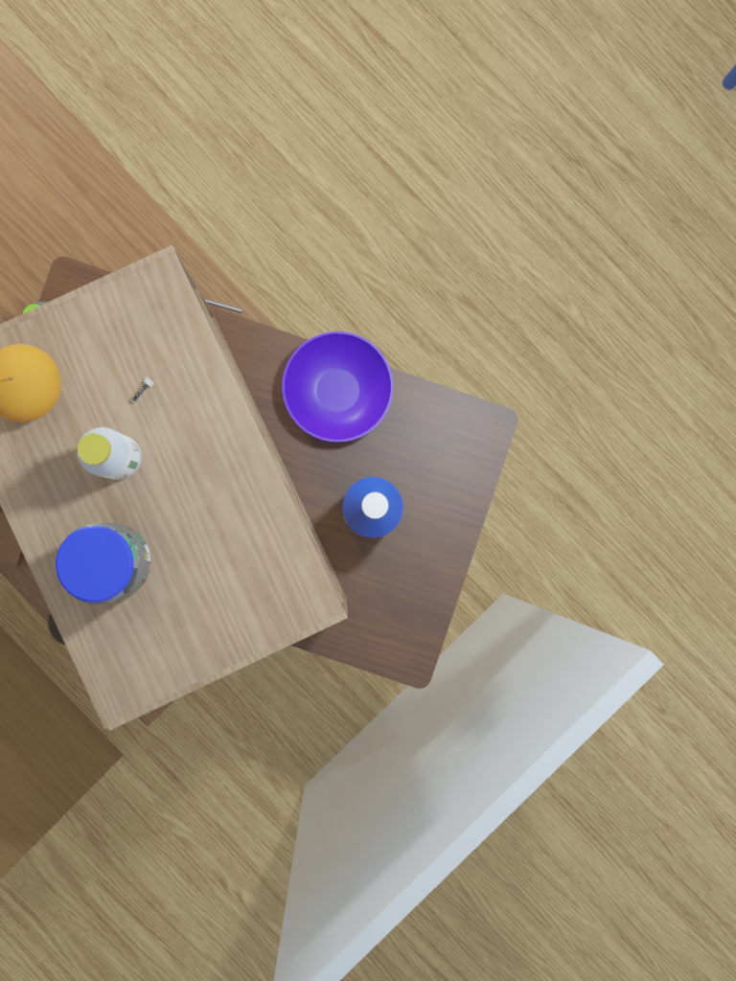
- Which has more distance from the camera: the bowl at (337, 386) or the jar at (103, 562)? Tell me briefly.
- The bowl sits farther back.
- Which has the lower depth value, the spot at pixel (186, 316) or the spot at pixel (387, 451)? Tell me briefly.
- The spot at pixel (186, 316) is nearer.
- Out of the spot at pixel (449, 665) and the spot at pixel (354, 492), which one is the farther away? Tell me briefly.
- The spot at pixel (449, 665) is farther.
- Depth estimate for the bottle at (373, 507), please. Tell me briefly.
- Looks like 149 cm.
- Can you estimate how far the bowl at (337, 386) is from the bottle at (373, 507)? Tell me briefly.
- My estimate is 35 cm.
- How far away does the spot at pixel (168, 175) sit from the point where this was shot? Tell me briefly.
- I'd say 251 cm.
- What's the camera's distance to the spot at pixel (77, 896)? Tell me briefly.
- 246 cm or so.
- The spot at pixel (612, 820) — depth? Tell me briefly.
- Depth: 249 cm.
